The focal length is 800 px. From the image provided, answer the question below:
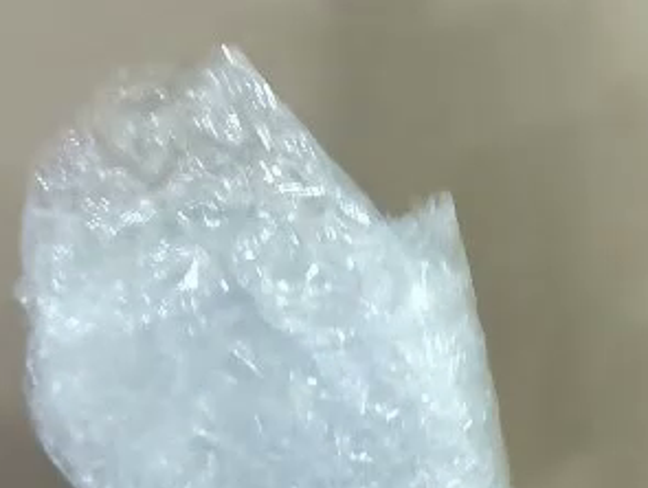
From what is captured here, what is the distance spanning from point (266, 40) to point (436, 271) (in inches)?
3.23

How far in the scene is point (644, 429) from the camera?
0.185m

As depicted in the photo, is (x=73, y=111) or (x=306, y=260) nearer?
(x=306, y=260)

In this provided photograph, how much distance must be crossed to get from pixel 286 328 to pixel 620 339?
11.5cm

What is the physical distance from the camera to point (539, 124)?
0.168m

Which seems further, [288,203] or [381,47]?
[381,47]

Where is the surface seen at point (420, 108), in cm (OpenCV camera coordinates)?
(2.0, -2.8, 16.5)

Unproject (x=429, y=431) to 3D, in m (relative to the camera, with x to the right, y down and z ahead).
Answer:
(0.013, 0.023, 0.097)

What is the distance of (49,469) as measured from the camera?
0.172 meters

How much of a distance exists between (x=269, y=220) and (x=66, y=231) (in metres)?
0.027

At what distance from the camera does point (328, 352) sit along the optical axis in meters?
0.094

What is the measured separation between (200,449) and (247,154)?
1.44 inches

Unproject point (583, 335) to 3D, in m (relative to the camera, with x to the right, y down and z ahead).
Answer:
(0.060, 0.021, 0.178)

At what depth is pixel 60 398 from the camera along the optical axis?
0.314 feet

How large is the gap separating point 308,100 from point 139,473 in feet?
0.296

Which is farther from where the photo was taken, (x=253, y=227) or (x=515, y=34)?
(x=515, y=34)

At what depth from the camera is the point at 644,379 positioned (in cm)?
18.2

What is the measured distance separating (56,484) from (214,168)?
0.112m

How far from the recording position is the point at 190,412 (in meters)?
0.096

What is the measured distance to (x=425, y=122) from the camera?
166mm

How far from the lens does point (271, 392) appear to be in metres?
0.095
